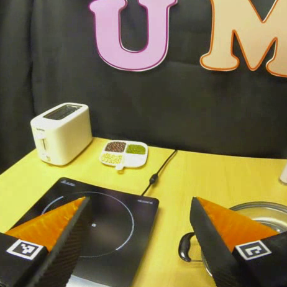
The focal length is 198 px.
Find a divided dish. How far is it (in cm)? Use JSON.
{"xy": [123, 154], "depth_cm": 64.0}
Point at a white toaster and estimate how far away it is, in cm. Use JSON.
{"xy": [60, 132], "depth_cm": 53.7}
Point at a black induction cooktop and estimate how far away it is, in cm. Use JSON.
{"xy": [116, 236], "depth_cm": 30.6}
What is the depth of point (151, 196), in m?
0.479
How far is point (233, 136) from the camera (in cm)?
61.4
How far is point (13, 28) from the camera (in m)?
0.589
